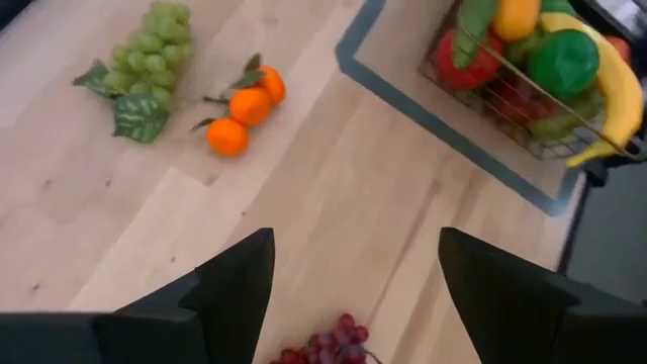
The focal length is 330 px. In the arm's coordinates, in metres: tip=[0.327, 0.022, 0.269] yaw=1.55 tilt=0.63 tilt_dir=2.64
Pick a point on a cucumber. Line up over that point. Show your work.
Cucumber: at (475, 20)
Going straight down, the gripper lands at: (258, 250)
Gap right in the image ≈ 0.213 m
Gap up in the image ≈ 0.246 m
Image right, in the arm's axes = (cos(yaw), sin(yaw)) = (cos(1.55), sin(1.55)) = (0.021, 1.000)
Image up, in the arm's axes = (-sin(yaw), cos(yaw)) = (-1.000, 0.021)
Move = gap right × image right + gap up × image up = 0.213 × (0.021, 1.000) + 0.246 × (-1.000, 0.021) = (-0.242, 0.218) m
Goal = tip + move = (0.327, 0.022) + (-0.242, 0.218) = (0.085, 0.240) m
Length of the move = √((-0.242)² + 0.218²) = 0.326 m
Lined up already (within 0.02 m)? 0.326 ≥ 0.02, so no
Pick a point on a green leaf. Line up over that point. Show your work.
Green leaf: at (140, 111)
Going straight down, the gripper lands at: (258, 250)
Gap right in the image ≈ -0.122 m
Gap up in the image ≈ 0.128 m
Image right, in the arm's axes = (cos(yaw), sin(yaw)) = (cos(1.55), sin(1.55)) = (0.021, 1.000)
Image up, in the arm's axes = (-sin(yaw), cos(yaw)) = (-1.000, 0.021)
Move = gap right × image right + gap up × image up = -0.122 × (0.021, 1.000) + 0.128 × (-1.000, 0.021) = (-0.131, -0.119) m
Goal = tip + move = (0.327, 0.022) + (-0.131, -0.119) = (0.196, -0.097) m
Length of the move = √((-0.131)² + (-0.119)²) = 0.177 m
Lined up already (within 0.02 m)? 0.177 ≥ 0.02, so no
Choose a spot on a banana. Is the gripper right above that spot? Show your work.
Banana: at (619, 84)
Going straight down, the gripper lands at: (258, 250)
Gap right in the image ≈ 0.374 m
Gap up in the image ≈ 0.179 m
Image right, in the arm's axes = (cos(yaw), sin(yaw)) = (cos(1.55), sin(1.55)) = (0.021, 1.000)
Image up, in the arm's axes = (-sin(yaw), cos(yaw)) = (-1.000, 0.021)
Move = gap right × image right + gap up × image up = 0.374 × (0.021, 1.000) + 0.179 × (-1.000, 0.021) = (-0.171, 0.378) m
Goal = tip + move = (0.327, 0.022) + (-0.171, 0.378) = (0.156, 0.400) m
Length of the move = √((-0.171)² + 0.378²) = 0.415 m
Lined up (within 0.02 m)? 0.415 ≥ 0.02, so no
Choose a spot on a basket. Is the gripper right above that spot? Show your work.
Basket: at (483, 99)
Going straight down, the gripper lands at: (258, 250)
Gap right in the image ≈ 0.305 m
Gap up in the image ≈ 0.208 m
Image right, in the arm's axes = (cos(yaw), sin(yaw)) = (cos(1.55), sin(1.55)) = (0.021, 1.000)
Image up, in the arm's axes = (-sin(yaw), cos(yaw)) = (-1.000, 0.021)
Move = gap right × image right + gap up × image up = 0.305 × (0.021, 1.000) + 0.208 × (-1.000, 0.021) = (-0.202, 0.309) m
Goal = tip + move = (0.327, 0.022) + (-0.202, 0.309) = (0.125, 0.331) m
Length of the move = √((-0.202)² + 0.309²) = 0.369 m
Lined up (within 0.02 m)? 0.369 ≥ 0.02, so no
